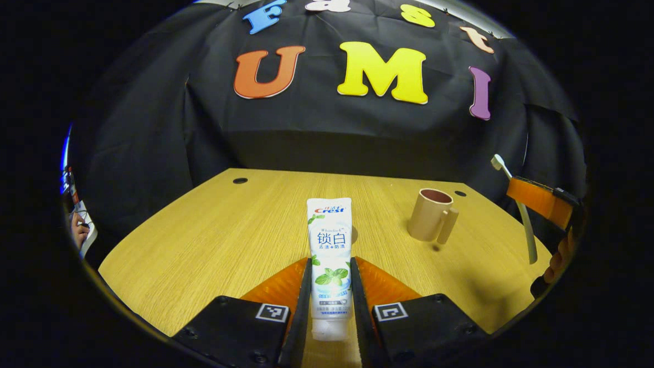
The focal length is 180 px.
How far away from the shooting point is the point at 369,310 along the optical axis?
0.067 metres

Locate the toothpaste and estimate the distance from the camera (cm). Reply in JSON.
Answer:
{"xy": [329, 250], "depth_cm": 12.4}

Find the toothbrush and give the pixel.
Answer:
(525, 223)

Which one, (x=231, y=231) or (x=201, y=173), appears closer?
(x=231, y=231)

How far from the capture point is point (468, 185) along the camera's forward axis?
64.3 cm

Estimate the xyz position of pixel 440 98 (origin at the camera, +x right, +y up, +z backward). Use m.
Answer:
(0.445, 0.386, -0.517)

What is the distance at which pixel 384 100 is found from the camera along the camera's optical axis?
0.550m

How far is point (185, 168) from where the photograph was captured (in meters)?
0.554

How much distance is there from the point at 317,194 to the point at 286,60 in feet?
1.900

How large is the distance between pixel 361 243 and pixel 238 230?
238 millimetres

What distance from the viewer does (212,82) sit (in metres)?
0.490

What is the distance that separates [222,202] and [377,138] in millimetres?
550

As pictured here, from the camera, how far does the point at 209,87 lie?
0.496 m

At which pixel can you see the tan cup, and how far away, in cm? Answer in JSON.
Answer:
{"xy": [431, 215], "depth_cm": 27.2}

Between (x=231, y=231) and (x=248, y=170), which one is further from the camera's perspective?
(x=248, y=170)

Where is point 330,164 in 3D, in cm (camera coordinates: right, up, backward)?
(1.2, 8.1, -66.1)

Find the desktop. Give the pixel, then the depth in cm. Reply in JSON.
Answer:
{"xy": [213, 246], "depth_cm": 25.1}

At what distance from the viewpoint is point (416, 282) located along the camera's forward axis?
0.662 ft

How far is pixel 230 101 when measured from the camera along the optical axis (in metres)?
0.551

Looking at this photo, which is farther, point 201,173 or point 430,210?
point 201,173

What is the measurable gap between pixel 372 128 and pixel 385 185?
0.235 meters
